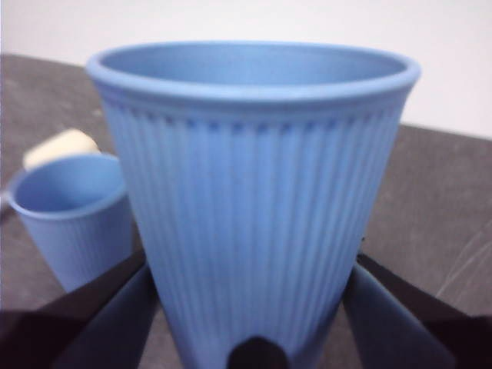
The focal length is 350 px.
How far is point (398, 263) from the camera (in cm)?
35.7
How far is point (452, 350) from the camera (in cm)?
6.9
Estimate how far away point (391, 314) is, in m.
0.09
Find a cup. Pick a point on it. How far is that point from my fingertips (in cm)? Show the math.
Where the fingertips would meet: at (251, 250), depth ≈ 13.4 cm
Cup: at (254, 200), depth ≈ 6.4 cm
Ahead = object depth - fingertip depth = 6.4 - 13.4 = -7.0 cm
Right of the fingertips ≈ 0.0 cm
Down from the fingertips ≈ -2.3 cm
Total distance = √(ahead² + right² + down²) = √((-7.0)² + 0.0² + (-2.3)²) = 7.4 cm
